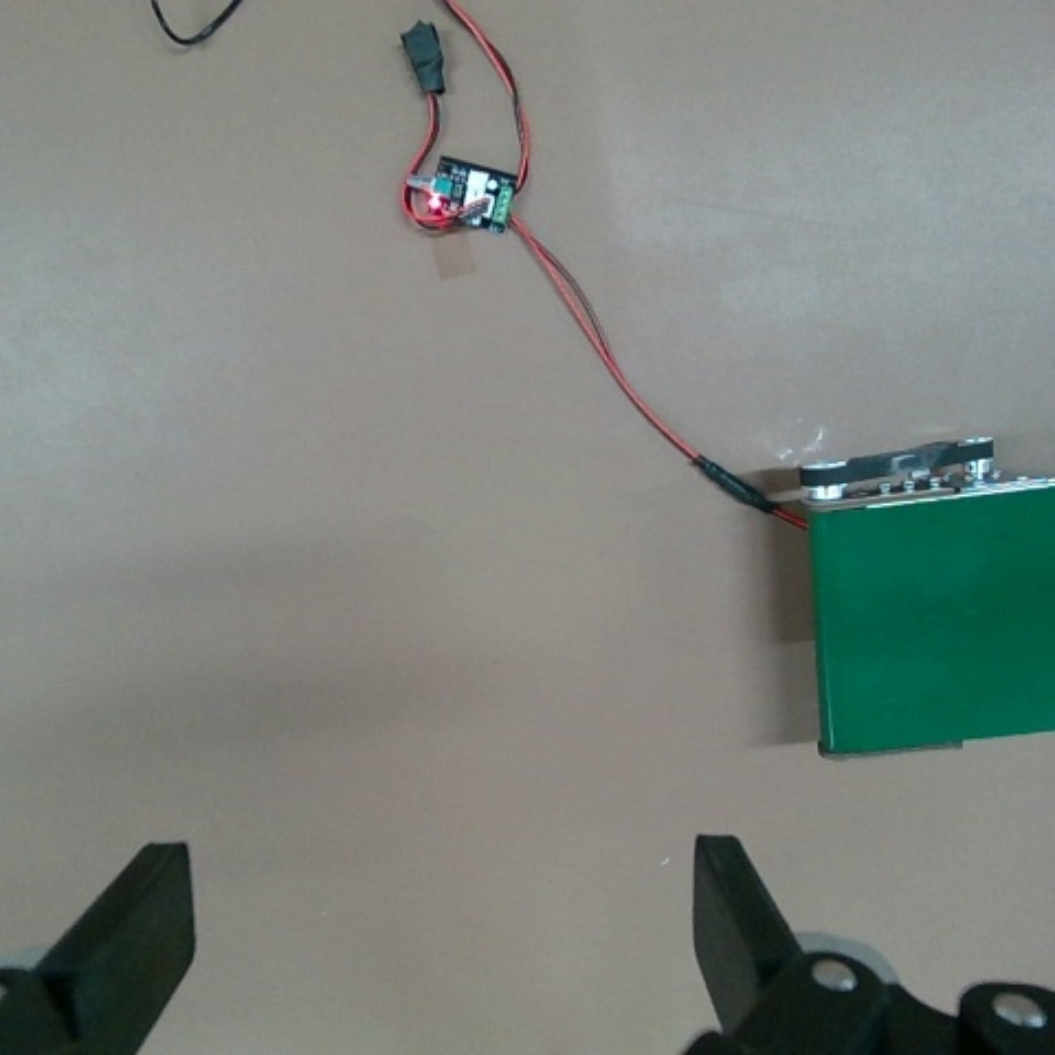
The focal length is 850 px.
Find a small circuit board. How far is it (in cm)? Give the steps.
Location: (478, 192)
Endpoints: (431, 183), (511, 205)
Span in the image = sqrt((511 - 431)**2 + (205 - 183)**2) = 83 px
Physical span ~ 5.1 cm
Distance = focal length * physical span / span in the image = 850 * 5.1 / 83 = 52.2 cm
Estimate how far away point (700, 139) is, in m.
0.516
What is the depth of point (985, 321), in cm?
52.8
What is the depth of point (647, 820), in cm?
59.4
